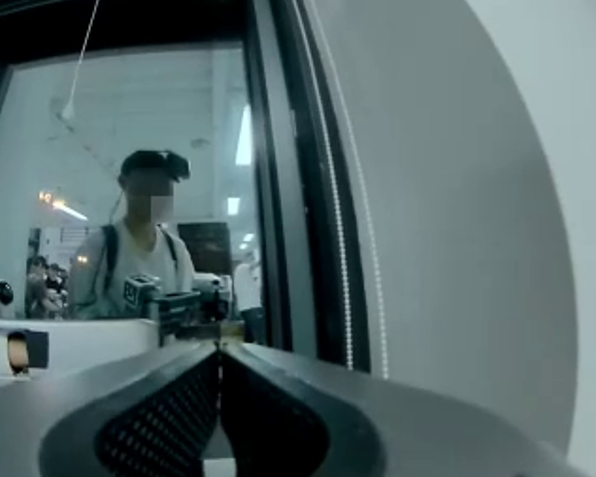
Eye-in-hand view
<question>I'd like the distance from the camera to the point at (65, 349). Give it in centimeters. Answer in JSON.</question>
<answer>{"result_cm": 11.0}</answer>
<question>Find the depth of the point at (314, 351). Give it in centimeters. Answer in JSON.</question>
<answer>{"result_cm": 35.1}</answer>
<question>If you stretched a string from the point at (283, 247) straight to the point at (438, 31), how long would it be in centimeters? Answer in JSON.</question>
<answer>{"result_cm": 27.7}</answer>
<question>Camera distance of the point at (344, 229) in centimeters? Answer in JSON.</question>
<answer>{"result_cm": 34.1}</answer>
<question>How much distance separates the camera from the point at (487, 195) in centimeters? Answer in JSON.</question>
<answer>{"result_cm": 17.0}</answer>
